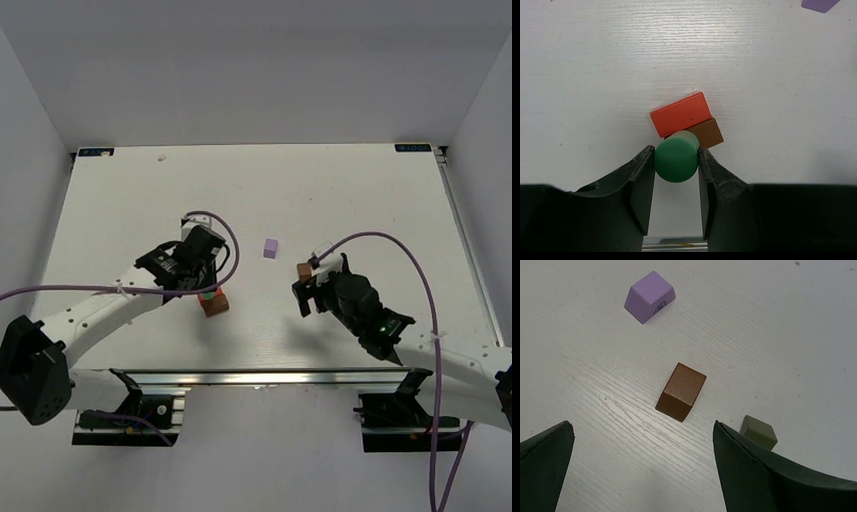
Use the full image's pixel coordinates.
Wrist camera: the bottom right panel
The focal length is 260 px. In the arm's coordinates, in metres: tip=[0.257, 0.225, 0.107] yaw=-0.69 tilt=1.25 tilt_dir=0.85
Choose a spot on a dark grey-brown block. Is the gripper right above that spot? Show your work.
Dark grey-brown block: pixel (758, 431)
Going straight down, the gripper lands at: (637, 454)
Offset right in the picture ≈ 0.107 m
Offset up in the picture ≈ 0.018 m
Picture right, in the arm's axes = (cos(yaw), sin(yaw)) = (cos(-0.69), sin(-0.69)) = (0.771, -0.637)
Picture up, in the arm's axes = (-sin(yaw), cos(yaw)) = (0.637, 0.771)
Move = offset right · picture right + offset up · picture up = 0.107 · (0.771, -0.637) + 0.018 · (0.637, 0.771) = (0.094, -0.054) m
Goal = tip + move = (0.257, 0.225) + (0.094, -0.054) = (0.351, 0.171) m
Length of the move = √(0.094² + (-0.054)²) = 0.108 m
Lined up (within 0.02 m)? 0.108 ≥ 0.02, so no
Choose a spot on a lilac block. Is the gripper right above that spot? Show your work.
Lilac block: pixel (649, 296)
Going straight down, the gripper lands at: (637, 454)
Offset right in the picture ≈ 0.007 m
Offset up in the picture ≈ 0.151 m
Picture right, in the arm's axes = (cos(yaw), sin(yaw)) = (cos(-0.69), sin(-0.69)) = (0.771, -0.637)
Picture up, in the arm's axes = (-sin(yaw), cos(yaw)) = (0.637, 0.771)
Move = offset right · picture right + offset up · picture up = 0.007 · (0.771, -0.637) + 0.151 · (0.637, 0.771) = (0.102, 0.112) m
Goal = tip + move = (0.257, 0.225) + (0.102, 0.112) = (0.359, 0.337) m
Length of the move = √(0.102² + 0.112²) = 0.151 m
Lined up (within 0.02 m)? 0.151 ≥ 0.02, so no
